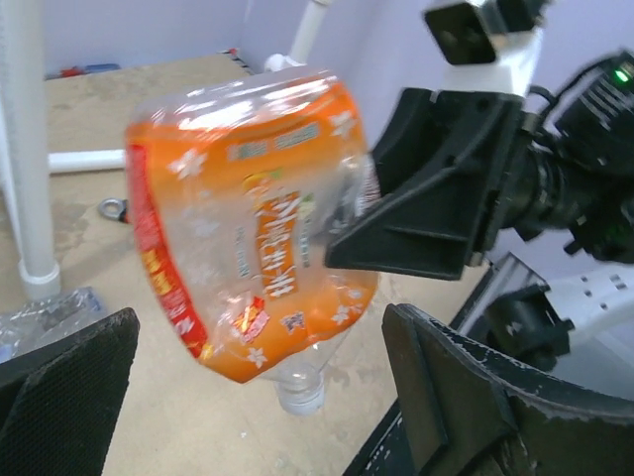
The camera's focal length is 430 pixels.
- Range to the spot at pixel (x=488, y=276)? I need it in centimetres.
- 75.1 centimetres
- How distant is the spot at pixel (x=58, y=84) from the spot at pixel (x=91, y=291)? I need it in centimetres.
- 40.9 centimetres
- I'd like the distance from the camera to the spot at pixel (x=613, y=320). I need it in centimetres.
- 46.7 centimetres
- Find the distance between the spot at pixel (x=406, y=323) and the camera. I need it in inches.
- 5.0 inches
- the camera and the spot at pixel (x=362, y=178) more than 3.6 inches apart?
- yep
